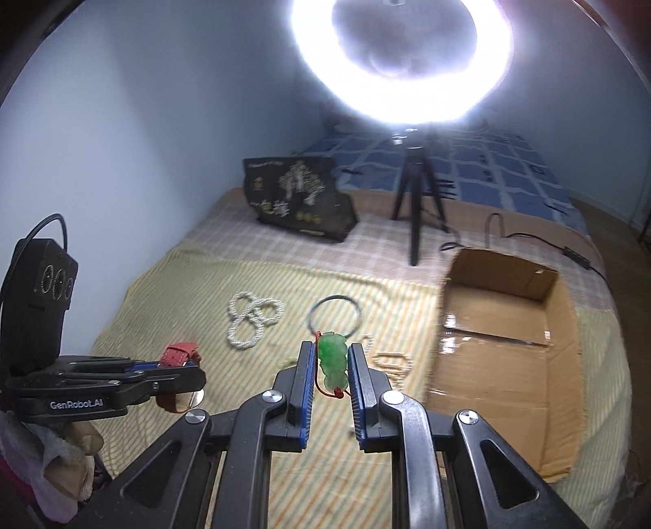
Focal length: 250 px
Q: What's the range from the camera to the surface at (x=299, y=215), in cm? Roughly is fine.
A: approx. 44 cm
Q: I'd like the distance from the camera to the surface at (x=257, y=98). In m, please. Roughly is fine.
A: approx. 0.65 m
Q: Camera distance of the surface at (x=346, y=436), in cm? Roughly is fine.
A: approx. 22 cm
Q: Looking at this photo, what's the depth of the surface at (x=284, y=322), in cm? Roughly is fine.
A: approx. 34 cm
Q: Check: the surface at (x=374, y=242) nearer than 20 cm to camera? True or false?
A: false
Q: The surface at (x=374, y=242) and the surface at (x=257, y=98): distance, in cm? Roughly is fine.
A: approx. 67 cm
